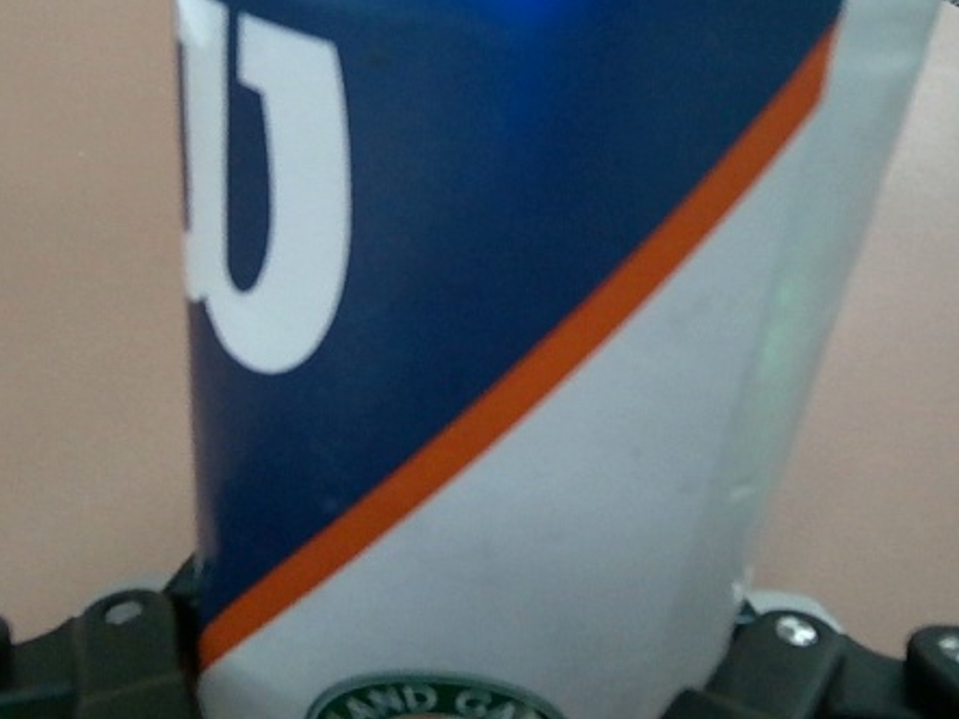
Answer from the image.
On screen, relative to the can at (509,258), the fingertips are lower.
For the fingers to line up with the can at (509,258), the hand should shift 0.010 m to the right.
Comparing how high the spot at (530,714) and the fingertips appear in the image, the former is lower.
